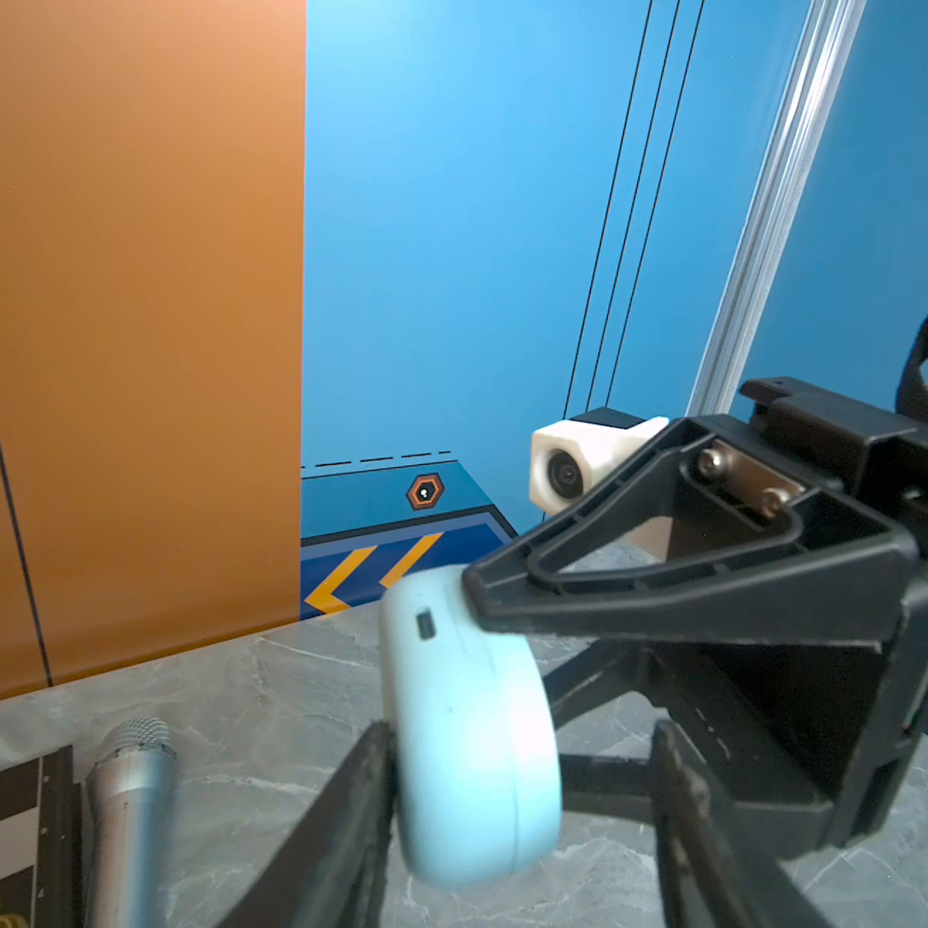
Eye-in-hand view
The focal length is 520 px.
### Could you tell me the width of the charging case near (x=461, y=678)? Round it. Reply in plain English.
From the image, the width of the charging case near (x=461, y=678) is estimated at 1 inch.

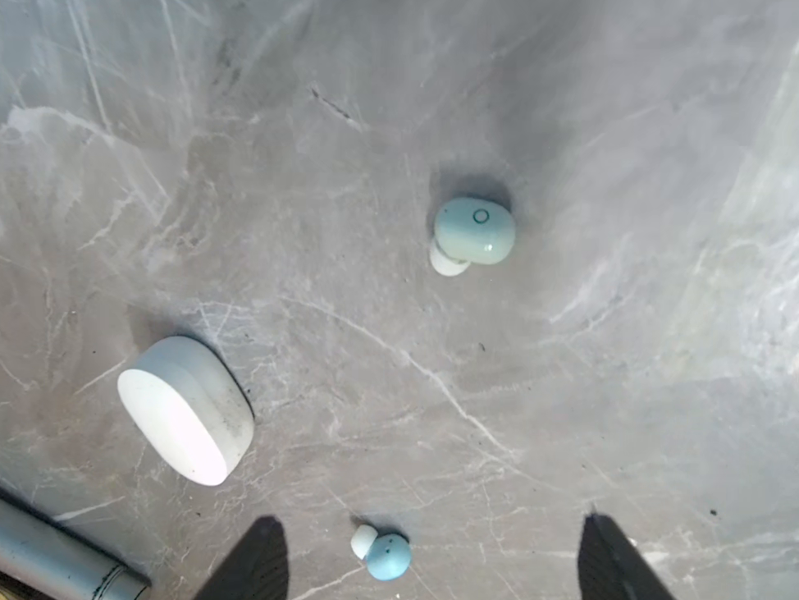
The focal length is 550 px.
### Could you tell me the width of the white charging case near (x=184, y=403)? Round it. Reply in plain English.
From the image, the width of the white charging case near (x=184, y=403) is estimated at 2 inches.

